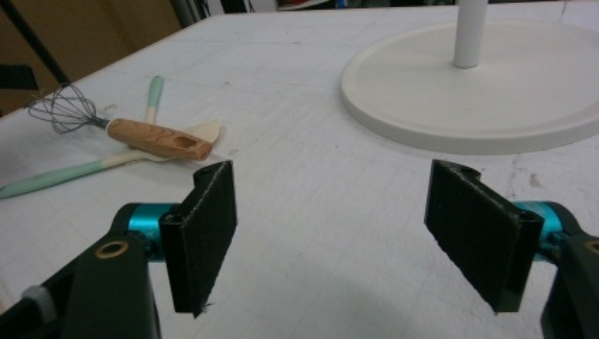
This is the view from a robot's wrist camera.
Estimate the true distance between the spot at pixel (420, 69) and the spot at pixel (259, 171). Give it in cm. 16.1
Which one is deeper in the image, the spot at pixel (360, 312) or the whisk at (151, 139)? whisk at (151, 139)
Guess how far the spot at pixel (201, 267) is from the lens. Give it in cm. 7.3
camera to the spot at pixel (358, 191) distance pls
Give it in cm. 18.5
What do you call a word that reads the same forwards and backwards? A palindrome
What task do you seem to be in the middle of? Possibly picking up kitchen utensils
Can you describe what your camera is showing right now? My open black gripper jaws are over a scuffed white table, with a wooden-handled whisk and mint-green-handled utensils on the left and a round white base with an upright post at the back right.
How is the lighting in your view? The lighting is soft and a little dim, but the main objects are easy to make out.
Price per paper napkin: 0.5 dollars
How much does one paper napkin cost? One paper napkin costs 0.5 dollars.
